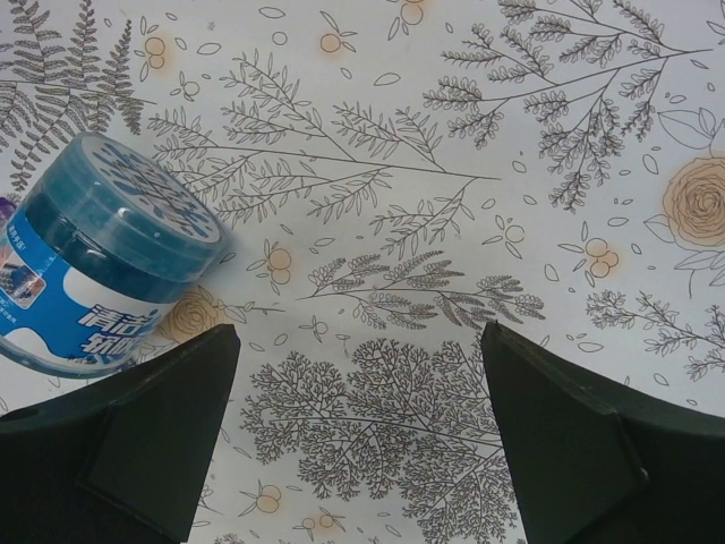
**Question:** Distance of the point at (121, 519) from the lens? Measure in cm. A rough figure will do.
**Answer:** 8 cm

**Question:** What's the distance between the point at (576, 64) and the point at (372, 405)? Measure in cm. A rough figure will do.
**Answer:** 18 cm

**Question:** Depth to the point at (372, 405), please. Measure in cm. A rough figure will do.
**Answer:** 21 cm

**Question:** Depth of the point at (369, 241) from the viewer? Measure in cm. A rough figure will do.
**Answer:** 20 cm

